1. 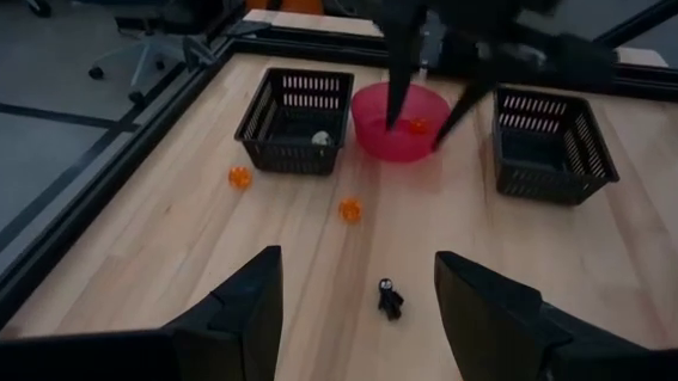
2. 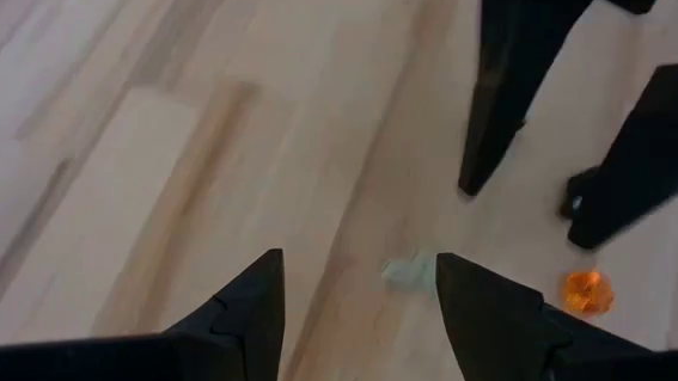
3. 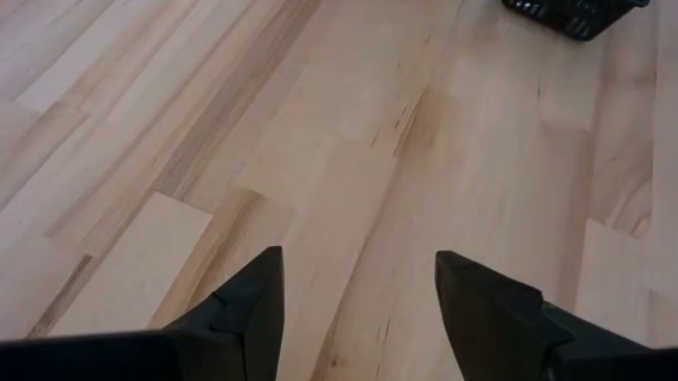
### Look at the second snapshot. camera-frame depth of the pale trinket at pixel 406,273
0.199 m

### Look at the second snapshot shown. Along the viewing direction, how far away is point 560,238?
0.211 m

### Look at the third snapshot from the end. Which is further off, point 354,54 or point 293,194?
point 354,54

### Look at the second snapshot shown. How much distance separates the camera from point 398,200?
0.210 m

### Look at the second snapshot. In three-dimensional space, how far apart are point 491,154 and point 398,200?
0.092 m

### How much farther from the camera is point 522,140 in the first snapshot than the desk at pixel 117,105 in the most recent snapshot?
0.217 m

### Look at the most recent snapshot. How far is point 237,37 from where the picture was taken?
0.311 m

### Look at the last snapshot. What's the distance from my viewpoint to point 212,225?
0.239 m

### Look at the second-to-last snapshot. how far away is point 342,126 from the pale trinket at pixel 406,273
0.087 m

